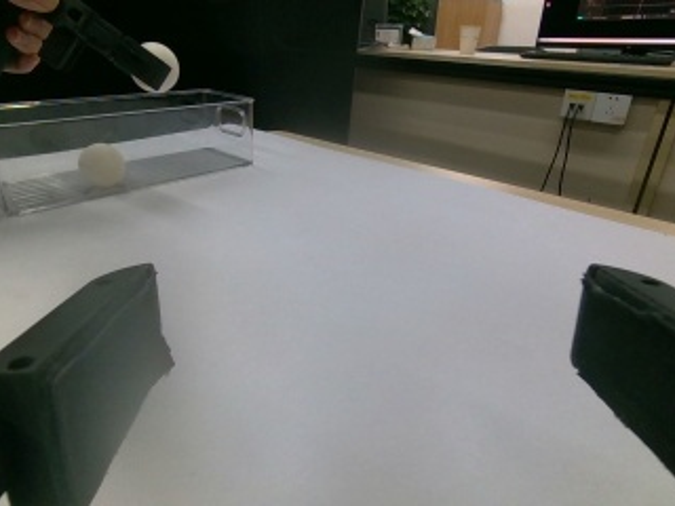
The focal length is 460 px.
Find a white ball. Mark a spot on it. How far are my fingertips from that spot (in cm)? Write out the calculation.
Where the fingertips would meet: at (360, 279), depth ≈ 11.2 cm
White ball: at (102, 163), depth ≈ 40.4 cm
Ahead = object depth - fingertip depth = 40.4 - 11.2 = 29.2 cm
Right of the fingertips ≈ -20.5 cm
Down from the fingertips ≈ -8.5 cm
Distance = √(ahead² + right² + down²) = √(29.2² + (-20.5)² + (-8.5)²) = 36.7 cm
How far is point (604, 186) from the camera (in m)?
1.388
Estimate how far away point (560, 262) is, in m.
0.322
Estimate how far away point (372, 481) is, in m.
0.164
